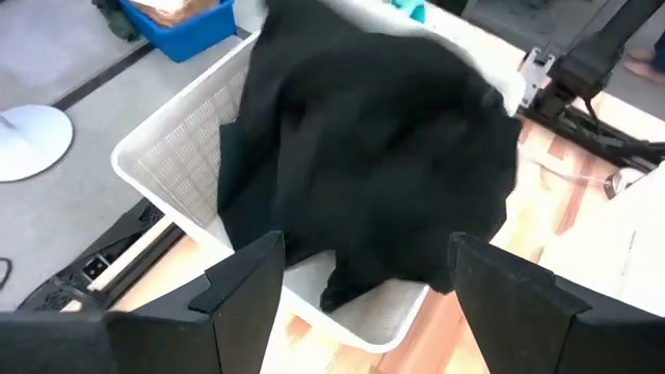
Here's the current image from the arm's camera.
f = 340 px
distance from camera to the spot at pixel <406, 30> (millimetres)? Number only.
445
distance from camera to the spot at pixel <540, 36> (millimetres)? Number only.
1858
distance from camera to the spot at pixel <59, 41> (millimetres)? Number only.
1748
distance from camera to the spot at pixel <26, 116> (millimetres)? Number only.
1482
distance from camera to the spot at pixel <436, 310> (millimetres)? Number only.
479
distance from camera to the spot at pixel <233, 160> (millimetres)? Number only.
390
